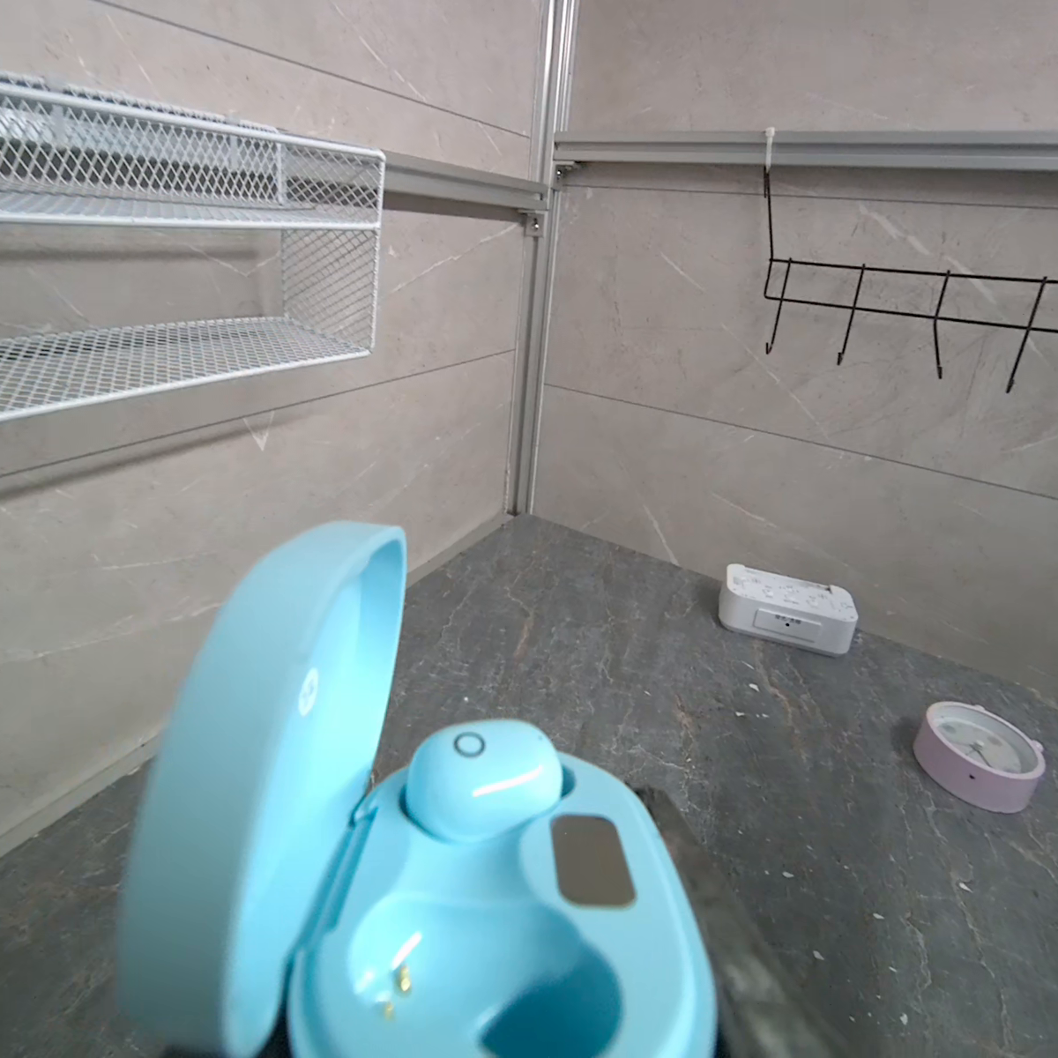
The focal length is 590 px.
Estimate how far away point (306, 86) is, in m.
0.48
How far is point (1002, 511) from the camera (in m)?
0.66
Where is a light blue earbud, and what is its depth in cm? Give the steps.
Position in the image: (484, 780)
Edges: (405, 791), (560, 770)
Size in the image = √((560 − 405)² + (791 − 770)²) = 156 px
Actual size ≈ 2.2 cm
Distance = focal length × actual size ÷ size in the image = 590 × 2.2 ÷ 156 = 8.3 cm
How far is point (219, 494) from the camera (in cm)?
50.5
